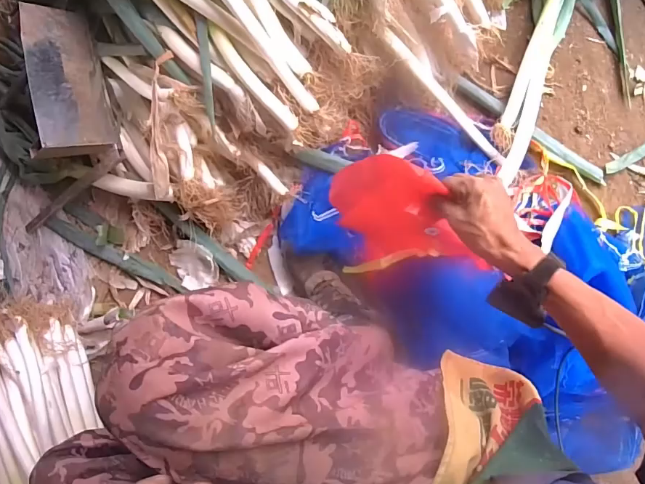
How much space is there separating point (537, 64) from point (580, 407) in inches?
24.11

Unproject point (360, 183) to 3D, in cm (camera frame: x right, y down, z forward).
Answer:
(5.0, -7.7, 59.1)

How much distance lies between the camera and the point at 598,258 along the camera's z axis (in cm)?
56.3

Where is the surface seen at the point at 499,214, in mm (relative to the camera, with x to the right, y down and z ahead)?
(192, -29, 461)

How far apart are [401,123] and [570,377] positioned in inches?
19.28

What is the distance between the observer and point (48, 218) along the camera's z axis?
861 mm

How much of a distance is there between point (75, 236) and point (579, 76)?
3.522 feet

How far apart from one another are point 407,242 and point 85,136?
55.5 centimetres

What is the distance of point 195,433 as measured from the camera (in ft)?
0.970

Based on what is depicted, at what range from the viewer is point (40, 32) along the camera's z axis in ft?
1.984

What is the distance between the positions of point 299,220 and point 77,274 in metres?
0.527

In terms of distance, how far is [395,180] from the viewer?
1.772 feet

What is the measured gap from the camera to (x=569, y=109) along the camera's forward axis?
2.297 feet

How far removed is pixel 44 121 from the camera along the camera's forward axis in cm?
58.8

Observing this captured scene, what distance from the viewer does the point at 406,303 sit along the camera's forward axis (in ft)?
2.209

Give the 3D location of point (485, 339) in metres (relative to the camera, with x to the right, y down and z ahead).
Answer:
(0.249, 0.156, 0.651)

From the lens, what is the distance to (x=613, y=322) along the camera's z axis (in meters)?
0.350

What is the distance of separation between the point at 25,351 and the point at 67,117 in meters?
0.367
